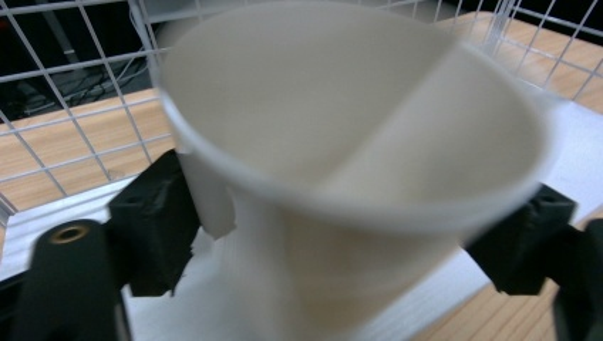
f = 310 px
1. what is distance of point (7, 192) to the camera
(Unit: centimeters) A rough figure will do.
19 centimeters
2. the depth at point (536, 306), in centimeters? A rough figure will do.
15 centimeters
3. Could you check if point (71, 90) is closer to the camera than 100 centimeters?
no
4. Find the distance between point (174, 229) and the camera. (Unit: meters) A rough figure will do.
0.08 meters
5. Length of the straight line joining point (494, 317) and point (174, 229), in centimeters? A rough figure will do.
15 centimeters
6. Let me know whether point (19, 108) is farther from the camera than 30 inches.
yes
